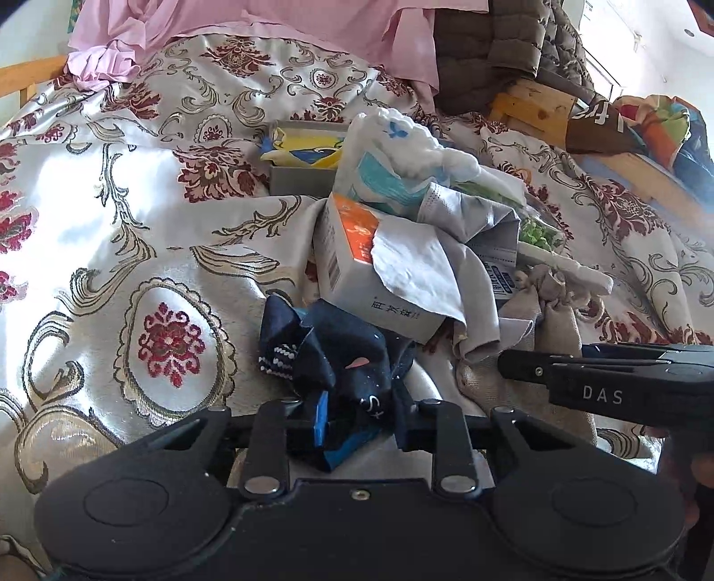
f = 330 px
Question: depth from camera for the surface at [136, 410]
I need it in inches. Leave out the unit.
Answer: 4.6

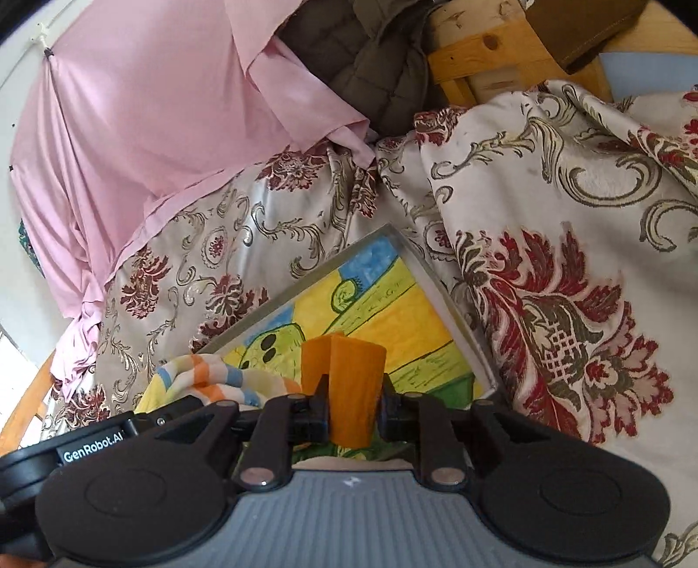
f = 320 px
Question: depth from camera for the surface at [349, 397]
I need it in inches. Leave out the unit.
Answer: 4.0

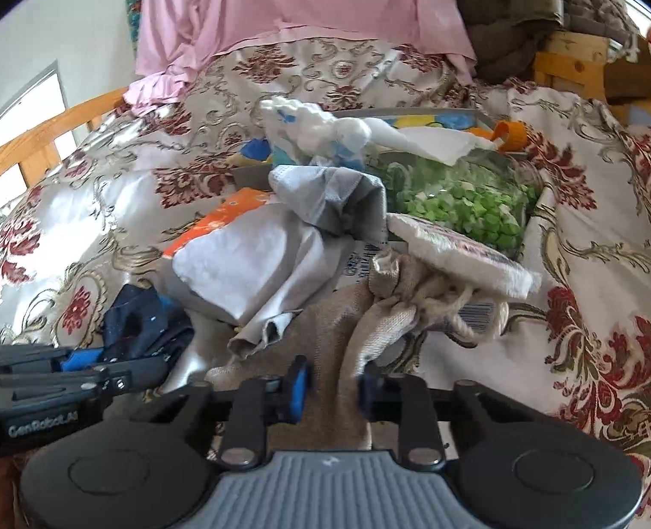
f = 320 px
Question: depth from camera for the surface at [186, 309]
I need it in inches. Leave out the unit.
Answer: 7.9

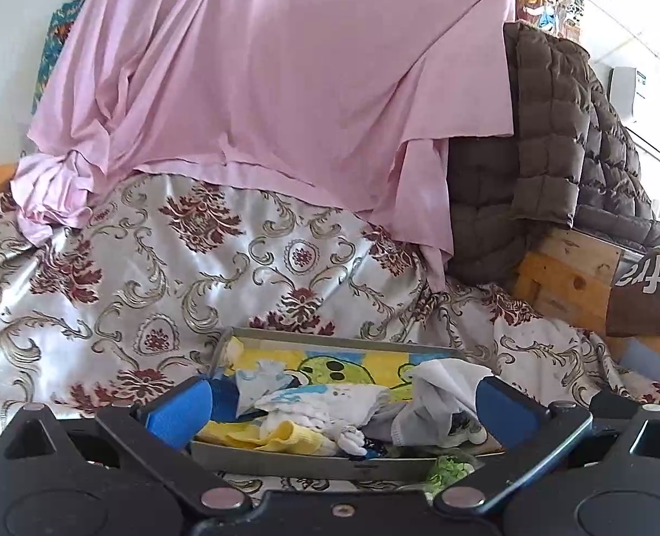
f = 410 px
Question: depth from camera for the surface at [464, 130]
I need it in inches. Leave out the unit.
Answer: 32.8

